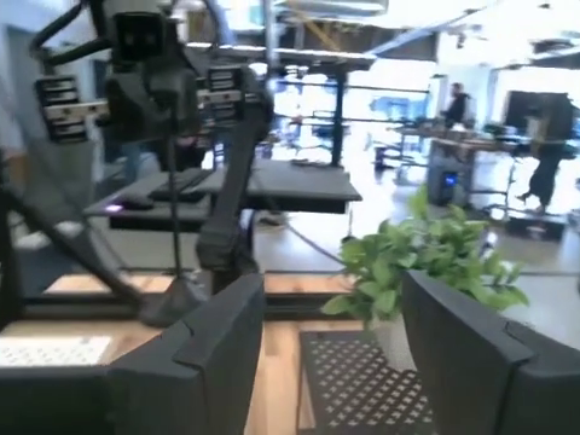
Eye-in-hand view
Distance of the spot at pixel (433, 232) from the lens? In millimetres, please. 343
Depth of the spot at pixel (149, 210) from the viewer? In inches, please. 43.8
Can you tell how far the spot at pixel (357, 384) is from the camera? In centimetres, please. 35.9
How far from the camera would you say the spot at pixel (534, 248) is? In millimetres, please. 3562
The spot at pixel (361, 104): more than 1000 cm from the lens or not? No
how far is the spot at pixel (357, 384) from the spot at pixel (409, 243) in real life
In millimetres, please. 140
